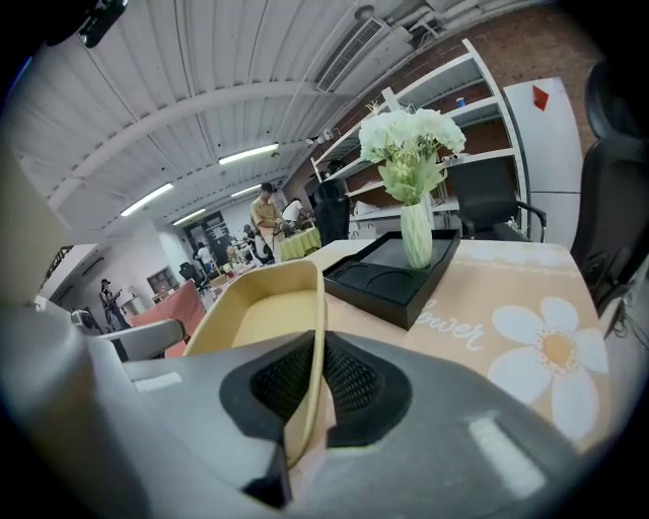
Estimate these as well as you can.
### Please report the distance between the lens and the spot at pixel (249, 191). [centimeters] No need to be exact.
505

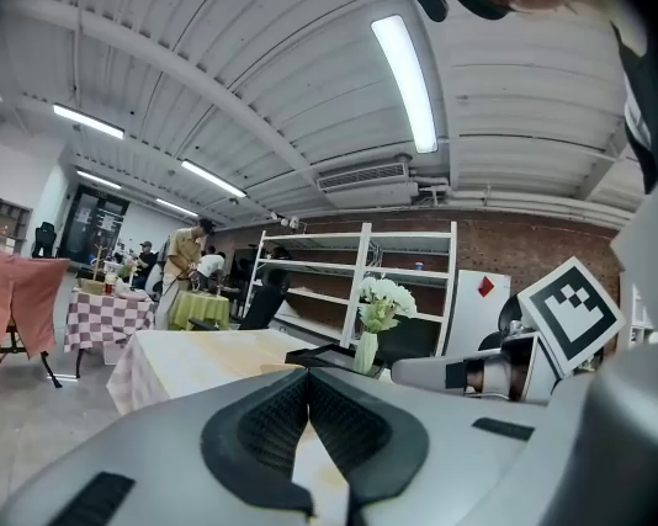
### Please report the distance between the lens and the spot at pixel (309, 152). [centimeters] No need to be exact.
240

